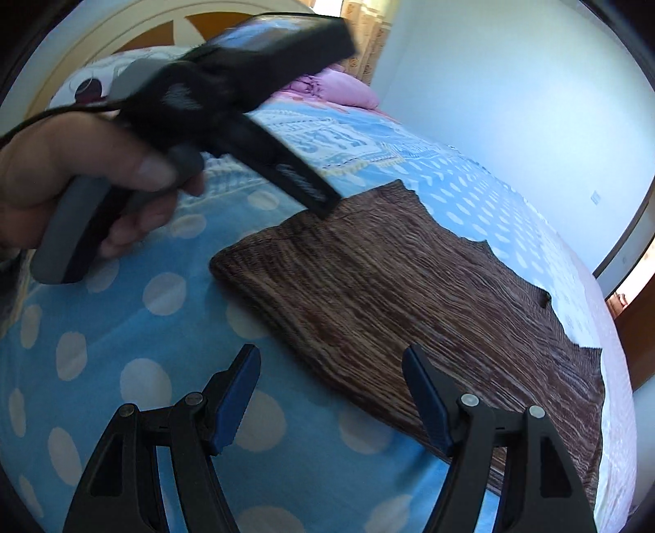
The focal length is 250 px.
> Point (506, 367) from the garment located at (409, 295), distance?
approximately 9.2 cm
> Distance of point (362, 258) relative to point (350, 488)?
approximately 15.0 cm
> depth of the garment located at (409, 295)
approximately 17.0 cm
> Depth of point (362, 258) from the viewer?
approximately 18.5 cm
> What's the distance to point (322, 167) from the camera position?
approximately 28.8 cm
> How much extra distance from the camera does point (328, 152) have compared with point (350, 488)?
approximately 24.9 cm
